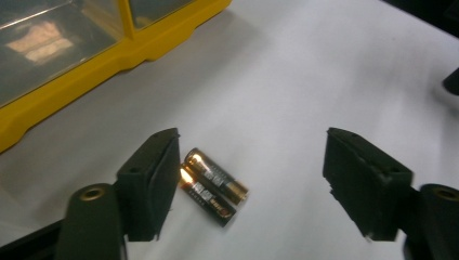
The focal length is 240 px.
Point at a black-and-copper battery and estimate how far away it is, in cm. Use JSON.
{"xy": [209, 172], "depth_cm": 15.9}
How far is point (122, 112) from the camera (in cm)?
18.5
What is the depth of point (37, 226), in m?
0.136
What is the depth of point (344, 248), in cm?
16.2
